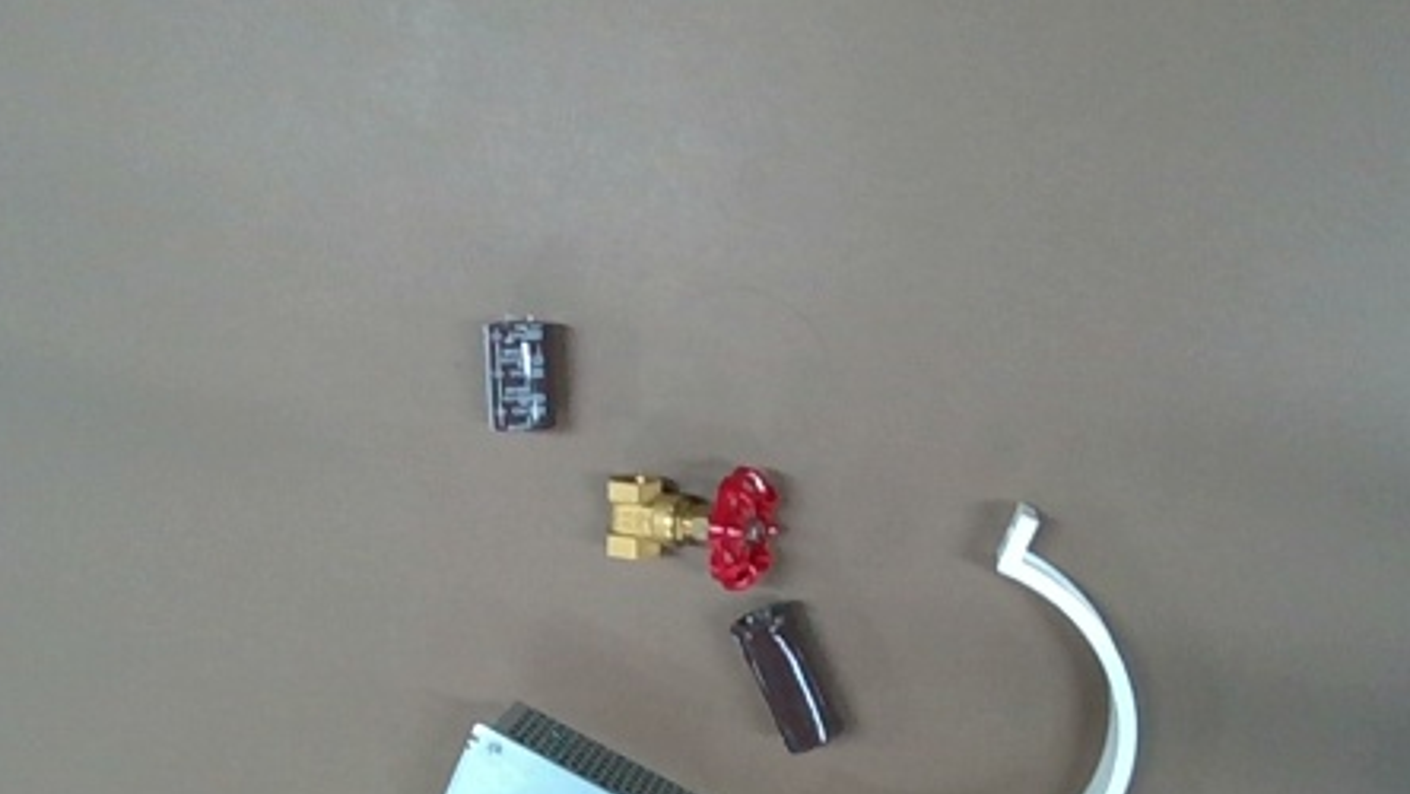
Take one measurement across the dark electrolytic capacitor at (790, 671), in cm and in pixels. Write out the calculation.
Actual size ~ 6.5 cm
Edge pixels: (761, 608), (824, 743)
Size in pixels = sqrt((824 - 761)**2 + (743 - 608)**2) = 149 px
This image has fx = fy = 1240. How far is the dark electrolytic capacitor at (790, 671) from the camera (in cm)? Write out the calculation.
Depth = focal length * actual size / size in pixels = 1240 * 6.5 / 149 = 54.1 cm
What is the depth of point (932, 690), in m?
0.546
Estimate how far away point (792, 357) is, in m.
0.530
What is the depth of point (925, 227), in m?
0.509
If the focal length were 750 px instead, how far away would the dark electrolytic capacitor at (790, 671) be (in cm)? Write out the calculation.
Depth = focal length * actual size / size in pixels = 750 * 6.5 / 149 = 32.7 cm
